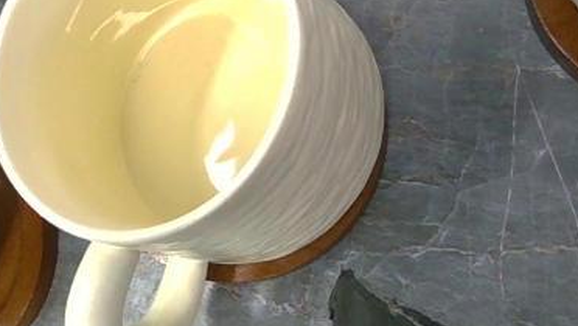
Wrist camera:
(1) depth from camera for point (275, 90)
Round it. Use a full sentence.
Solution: The distance between the lens and point (275, 90) is 24 cm.
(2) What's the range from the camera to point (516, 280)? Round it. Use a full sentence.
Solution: Relative to the camera, point (516, 280) sits at a depth of 23 cm.
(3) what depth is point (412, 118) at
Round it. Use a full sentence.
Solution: Point (412, 118) appears at a camera distance of 25 cm.
